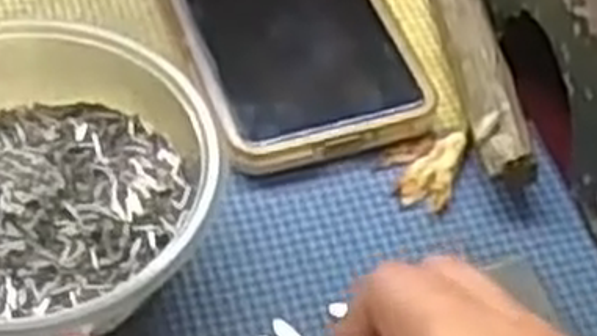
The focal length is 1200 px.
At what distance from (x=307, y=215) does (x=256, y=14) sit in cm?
8.4

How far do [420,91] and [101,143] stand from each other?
0.376 ft

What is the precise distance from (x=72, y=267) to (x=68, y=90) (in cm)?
7.6

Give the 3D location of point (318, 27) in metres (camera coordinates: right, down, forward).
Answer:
(0.007, -0.051, 0.437)

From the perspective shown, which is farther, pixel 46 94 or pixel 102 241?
pixel 46 94

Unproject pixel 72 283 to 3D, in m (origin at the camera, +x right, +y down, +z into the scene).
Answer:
(-0.066, 0.034, 0.352)

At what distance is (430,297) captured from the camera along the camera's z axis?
1.032 feet

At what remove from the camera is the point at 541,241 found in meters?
0.397

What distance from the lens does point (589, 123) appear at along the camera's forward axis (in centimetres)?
39.0

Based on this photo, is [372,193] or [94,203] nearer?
[94,203]

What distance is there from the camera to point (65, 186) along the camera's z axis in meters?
0.371

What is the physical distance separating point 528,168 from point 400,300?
99 millimetres

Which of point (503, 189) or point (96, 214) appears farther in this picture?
point (503, 189)

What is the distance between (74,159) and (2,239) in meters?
0.038

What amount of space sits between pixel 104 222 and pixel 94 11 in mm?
123

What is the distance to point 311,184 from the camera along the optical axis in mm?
410

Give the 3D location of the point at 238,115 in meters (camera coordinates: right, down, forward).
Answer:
(-0.020, -0.018, 0.411)

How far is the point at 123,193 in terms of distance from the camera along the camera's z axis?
0.367m

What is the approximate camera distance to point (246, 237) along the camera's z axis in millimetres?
393

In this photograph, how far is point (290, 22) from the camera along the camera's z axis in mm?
438

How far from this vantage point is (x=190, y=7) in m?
0.443
